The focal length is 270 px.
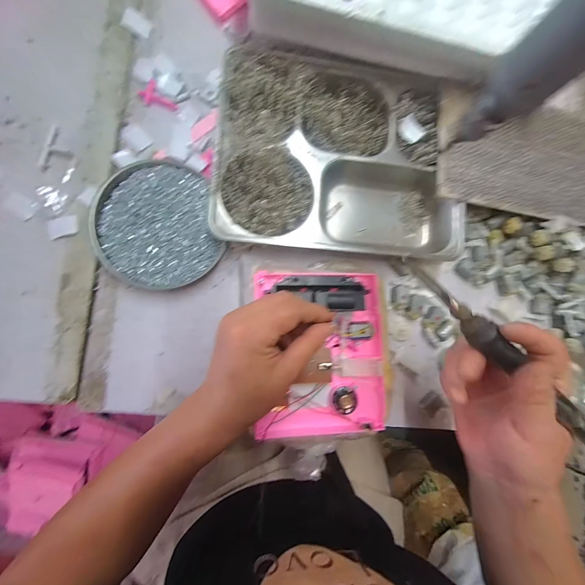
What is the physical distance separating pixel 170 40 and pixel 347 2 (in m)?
0.207

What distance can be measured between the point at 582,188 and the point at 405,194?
0.730ft

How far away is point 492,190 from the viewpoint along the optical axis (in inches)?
12.15

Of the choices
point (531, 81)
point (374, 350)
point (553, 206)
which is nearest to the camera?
point (531, 81)

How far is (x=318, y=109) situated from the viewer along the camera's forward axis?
29.4cm

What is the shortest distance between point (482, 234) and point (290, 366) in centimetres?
31.1

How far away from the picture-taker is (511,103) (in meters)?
0.143

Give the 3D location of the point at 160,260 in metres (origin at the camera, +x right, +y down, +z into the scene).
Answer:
(-0.143, -0.035, 0.293)

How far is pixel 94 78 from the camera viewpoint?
0.985 ft

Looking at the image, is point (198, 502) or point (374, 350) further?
point (198, 502)

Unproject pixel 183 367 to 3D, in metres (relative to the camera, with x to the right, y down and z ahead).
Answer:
(-0.123, 0.084, 0.302)

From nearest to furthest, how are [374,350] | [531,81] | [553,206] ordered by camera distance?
[531,81]
[374,350]
[553,206]

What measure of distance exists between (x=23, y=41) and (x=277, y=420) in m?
0.490

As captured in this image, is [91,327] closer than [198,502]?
Yes

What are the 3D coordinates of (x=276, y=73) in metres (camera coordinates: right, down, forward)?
(-0.017, -0.232, 0.285)

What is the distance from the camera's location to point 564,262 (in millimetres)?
329

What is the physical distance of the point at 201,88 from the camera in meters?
0.317

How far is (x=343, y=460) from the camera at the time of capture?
0.362 metres

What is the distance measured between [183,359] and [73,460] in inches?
23.13

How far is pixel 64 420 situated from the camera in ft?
2.020

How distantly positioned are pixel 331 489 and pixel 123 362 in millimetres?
304

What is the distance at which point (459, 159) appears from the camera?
0.300 meters

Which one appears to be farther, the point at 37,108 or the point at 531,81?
the point at 37,108
